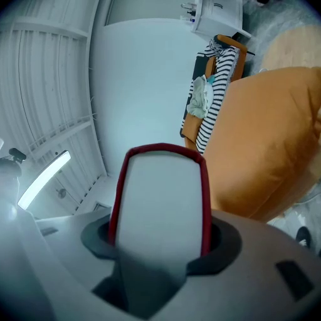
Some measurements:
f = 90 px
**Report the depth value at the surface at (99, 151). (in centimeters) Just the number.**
236.6

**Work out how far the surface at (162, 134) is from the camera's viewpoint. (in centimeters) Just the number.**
197.7

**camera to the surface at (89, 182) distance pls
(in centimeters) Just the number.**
239.9

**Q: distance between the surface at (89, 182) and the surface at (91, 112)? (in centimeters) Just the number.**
193.5

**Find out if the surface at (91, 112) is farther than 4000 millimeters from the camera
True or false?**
False

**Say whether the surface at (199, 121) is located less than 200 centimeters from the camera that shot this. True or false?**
True

